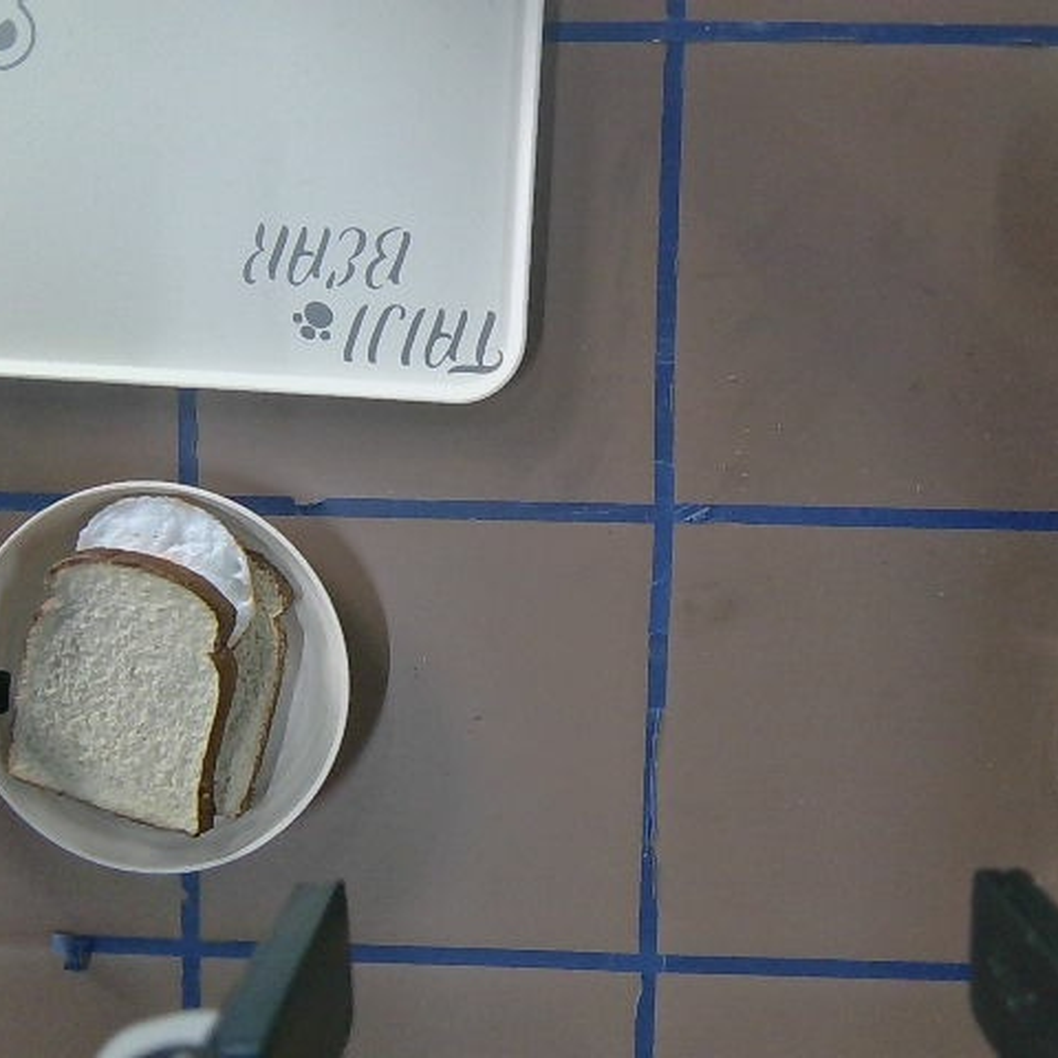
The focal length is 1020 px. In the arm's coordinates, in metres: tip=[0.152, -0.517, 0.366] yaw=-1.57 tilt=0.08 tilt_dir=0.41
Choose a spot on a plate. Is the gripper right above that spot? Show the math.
Plate: at (311, 717)
Going straight down, the gripper lands at: (627, 628)
Gap right in the picture ≈ -0.162 m
Gap up in the picture ≈ -0.043 m
Picture right, in the arm's axes = (cos(yaw), sin(yaw)) = (cos(-1.57), sin(-1.57)) = (0.001, -1.000)
Picture up, in the arm's axes = (-sin(yaw), cos(yaw)) = (1.000, 0.001)
Move = gap right * picture right + gap up * picture up = -0.162 * (0.001, -1.000) + (-0.043) * (1.000, 0.001) = (-0.043, 0.162) m
Target = tip + move = (0.152, -0.517) + (-0.043, 0.162) = (0.109, -0.355) m
Length of the move = sqrt((-0.043)^2 + 0.162^2) = 0.168 m
Lined up (within 0.02 m)? 0.168 >= 0.02, so no
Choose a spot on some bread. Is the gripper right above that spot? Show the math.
Bread: at (124, 693)
Going straight down, the gripper lands at: (627, 628)
Gap right in the picture ≈ -0.245 m
Gap up in the picture ≈ -0.025 m
Picture right, in the arm's axes = (cos(yaw), sin(yaw)) = (cos(-1.57), sin(-1.57)) = (0.001, -1.000)
Picture up, in the arm's axes = (-sin(yaw), cos(yaw)) = (1.000, 0.001)
Move = gap right * picture right + gap up * picture up = -0.245 * (0.001, -1.000) + (-0.025) * (1.000, 0.001) = (-0.025, 0.245) m
Target = tip + move = (0.152, -0.517) + (-0.025, 0.245) = (0.127, -0.272) m
Length of the move = sqrt((-0.025)^2 + 0.245^2) = 0.246 m
Lined up (within 0.02 m)? 0.246 >= 0.02, so no
